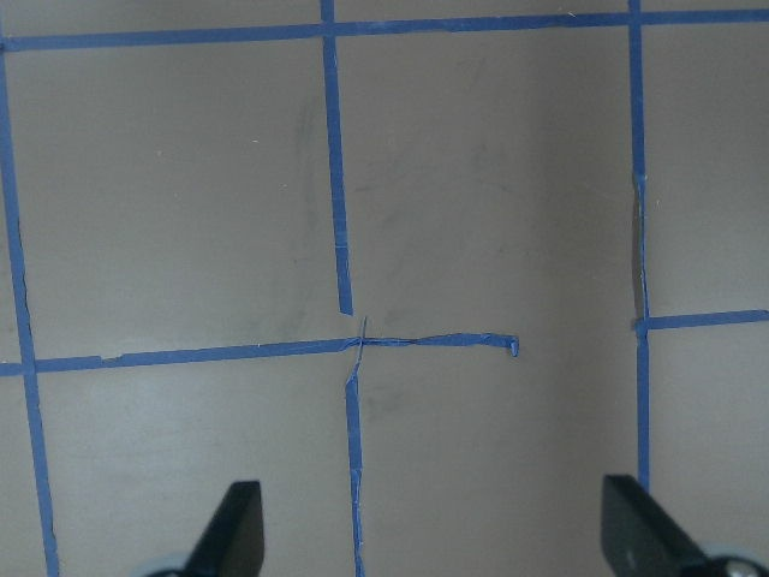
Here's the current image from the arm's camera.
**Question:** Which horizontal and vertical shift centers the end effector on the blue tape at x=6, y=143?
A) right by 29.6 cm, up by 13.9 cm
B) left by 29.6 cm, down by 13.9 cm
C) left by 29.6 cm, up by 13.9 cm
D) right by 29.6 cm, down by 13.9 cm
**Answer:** C) left by 29.6 cm, up by 13.9 cm

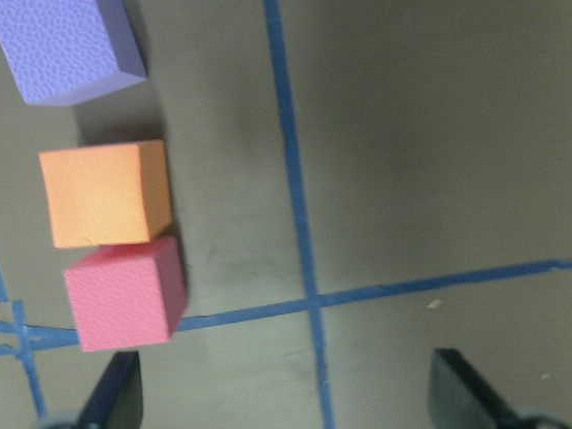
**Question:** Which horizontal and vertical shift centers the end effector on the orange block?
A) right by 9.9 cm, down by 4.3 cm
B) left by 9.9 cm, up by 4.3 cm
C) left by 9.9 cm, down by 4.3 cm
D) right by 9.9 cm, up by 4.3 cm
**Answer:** B) left by 9.9 cm, up by 4.3 cm

